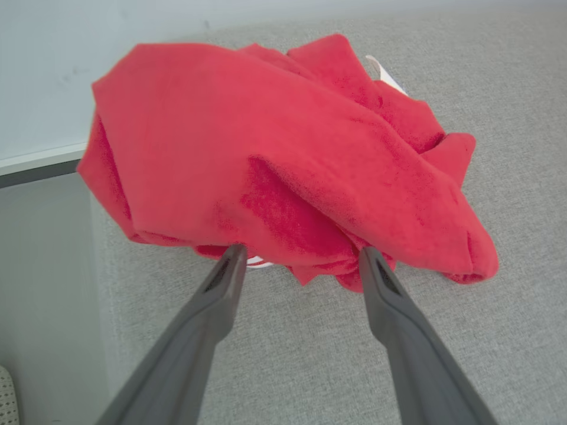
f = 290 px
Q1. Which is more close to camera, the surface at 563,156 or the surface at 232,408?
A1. surface at 232,408

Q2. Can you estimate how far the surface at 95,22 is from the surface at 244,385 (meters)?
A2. 0.411

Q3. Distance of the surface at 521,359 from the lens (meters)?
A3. 0.141

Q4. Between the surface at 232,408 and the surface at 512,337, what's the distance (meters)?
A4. 0.164

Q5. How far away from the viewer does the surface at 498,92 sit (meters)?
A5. 0.221

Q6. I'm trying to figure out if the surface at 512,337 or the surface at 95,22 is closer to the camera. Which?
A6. surface at 512,337

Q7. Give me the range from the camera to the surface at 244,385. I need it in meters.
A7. 0.158

